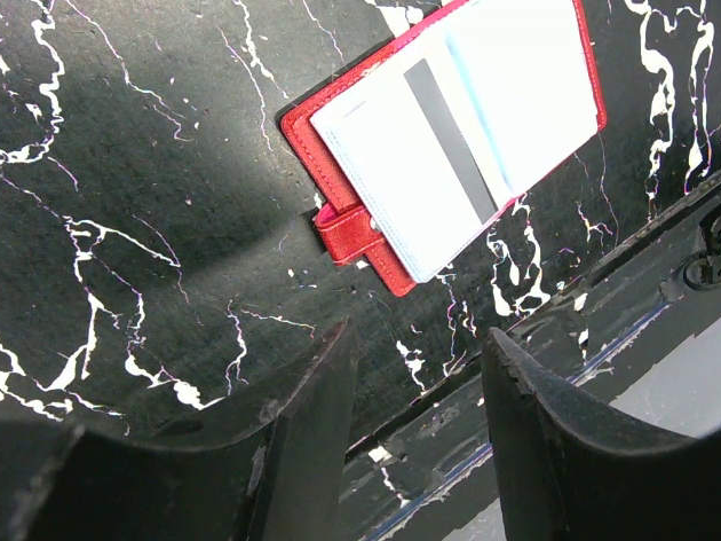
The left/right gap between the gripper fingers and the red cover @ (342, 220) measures 1.3 in left.
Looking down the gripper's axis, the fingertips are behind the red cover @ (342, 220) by 2.8 in.
